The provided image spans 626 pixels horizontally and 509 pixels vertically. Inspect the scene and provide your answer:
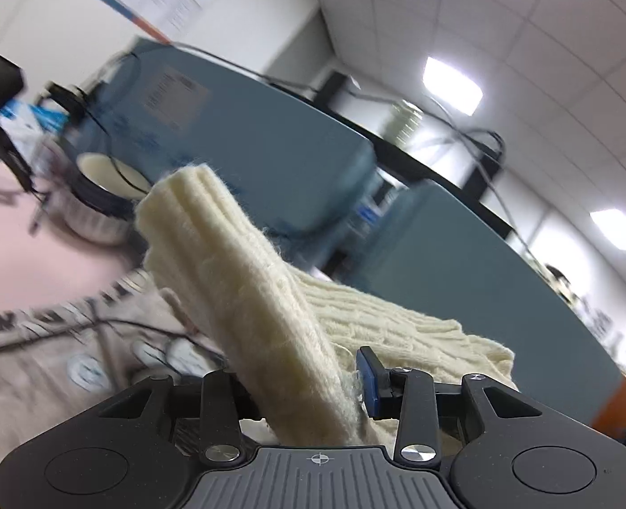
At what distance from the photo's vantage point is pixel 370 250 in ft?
1.108

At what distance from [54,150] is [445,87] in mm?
3299

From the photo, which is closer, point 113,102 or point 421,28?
point 113,102

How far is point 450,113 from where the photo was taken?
3.292 meters

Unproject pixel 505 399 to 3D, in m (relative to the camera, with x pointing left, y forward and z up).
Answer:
(-0.052, 0.073, -0.038)

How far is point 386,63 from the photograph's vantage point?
10.333 ft

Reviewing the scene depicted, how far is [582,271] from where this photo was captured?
3.161 metres

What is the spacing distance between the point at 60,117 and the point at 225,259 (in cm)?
67.7

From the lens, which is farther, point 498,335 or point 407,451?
point 498,335

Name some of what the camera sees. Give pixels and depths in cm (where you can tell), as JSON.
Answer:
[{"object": "beige printed sheet", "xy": [29, 369]}, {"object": "cream sweater", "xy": [249, 288], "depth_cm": 9.3}]

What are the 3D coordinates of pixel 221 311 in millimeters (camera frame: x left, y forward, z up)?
(27, 93, -16)

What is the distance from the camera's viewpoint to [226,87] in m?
0.380

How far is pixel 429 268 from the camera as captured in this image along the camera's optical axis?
325 mm

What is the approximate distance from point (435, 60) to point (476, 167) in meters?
2.833

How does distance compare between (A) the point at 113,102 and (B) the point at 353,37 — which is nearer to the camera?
(A) the point at 113,102

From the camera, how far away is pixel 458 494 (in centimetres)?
4.4

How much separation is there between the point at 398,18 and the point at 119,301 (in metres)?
2.961

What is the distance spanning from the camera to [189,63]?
1.304 feet
